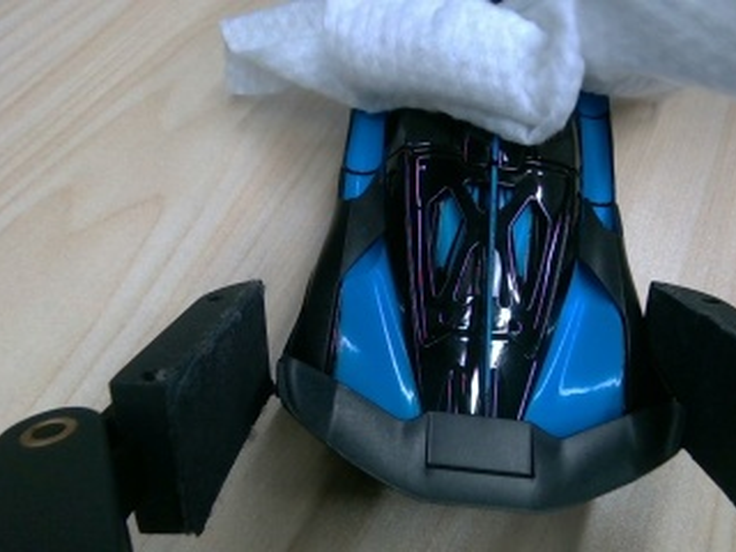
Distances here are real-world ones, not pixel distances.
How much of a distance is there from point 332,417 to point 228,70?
108mm

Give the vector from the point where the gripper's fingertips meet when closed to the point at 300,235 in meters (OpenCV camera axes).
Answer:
(-0.036, -0.018, 0.018)

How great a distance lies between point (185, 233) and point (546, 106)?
9.1cm

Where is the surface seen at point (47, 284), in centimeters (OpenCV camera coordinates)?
(-7.6, 0.2, 12.5)

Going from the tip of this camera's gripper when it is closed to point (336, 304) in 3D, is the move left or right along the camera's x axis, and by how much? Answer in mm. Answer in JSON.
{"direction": "left", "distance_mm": 24}

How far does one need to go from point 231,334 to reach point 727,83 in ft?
0.359

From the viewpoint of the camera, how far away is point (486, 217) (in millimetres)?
86

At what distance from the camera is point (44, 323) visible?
0.121 m

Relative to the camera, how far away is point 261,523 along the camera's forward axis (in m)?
0.104

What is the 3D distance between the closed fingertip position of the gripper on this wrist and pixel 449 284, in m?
0.031

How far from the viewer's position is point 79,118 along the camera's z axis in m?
0.146

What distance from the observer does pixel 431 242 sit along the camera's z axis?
8.6 cm

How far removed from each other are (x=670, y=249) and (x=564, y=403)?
7.9cm

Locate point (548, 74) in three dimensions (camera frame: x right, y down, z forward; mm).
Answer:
(36, -40, 97)

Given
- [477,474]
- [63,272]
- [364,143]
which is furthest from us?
[63,272]

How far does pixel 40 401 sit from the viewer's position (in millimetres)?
114

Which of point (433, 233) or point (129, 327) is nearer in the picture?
point (433, 233)

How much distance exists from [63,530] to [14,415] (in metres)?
0.082

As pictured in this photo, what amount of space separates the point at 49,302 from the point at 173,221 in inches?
1.32

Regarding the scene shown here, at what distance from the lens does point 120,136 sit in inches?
5.64

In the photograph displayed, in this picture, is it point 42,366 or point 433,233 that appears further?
point 42,366

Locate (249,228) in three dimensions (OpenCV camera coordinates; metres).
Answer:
(-0.030, -0.012, 0.131)

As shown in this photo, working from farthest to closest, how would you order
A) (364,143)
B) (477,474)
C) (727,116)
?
(727,116), (364,143), (477,474)

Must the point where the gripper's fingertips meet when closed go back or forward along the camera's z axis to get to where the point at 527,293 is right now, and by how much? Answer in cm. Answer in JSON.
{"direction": "back", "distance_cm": 3.1}

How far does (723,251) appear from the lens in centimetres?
12.8

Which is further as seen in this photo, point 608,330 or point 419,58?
point 419,58

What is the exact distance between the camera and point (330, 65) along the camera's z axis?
116 millimetres
